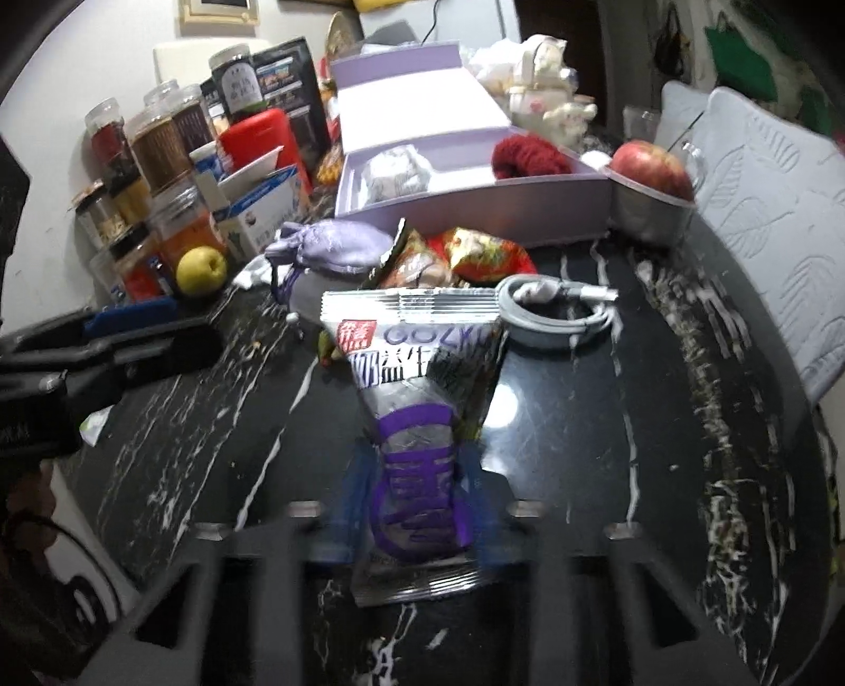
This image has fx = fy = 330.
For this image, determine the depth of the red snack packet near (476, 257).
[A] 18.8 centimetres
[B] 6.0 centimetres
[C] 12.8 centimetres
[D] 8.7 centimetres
A

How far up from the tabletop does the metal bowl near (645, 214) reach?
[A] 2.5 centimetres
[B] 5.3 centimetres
B

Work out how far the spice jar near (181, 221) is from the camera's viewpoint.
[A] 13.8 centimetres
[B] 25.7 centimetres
B

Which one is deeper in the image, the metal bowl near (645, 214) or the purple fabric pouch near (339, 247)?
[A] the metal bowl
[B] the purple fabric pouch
A

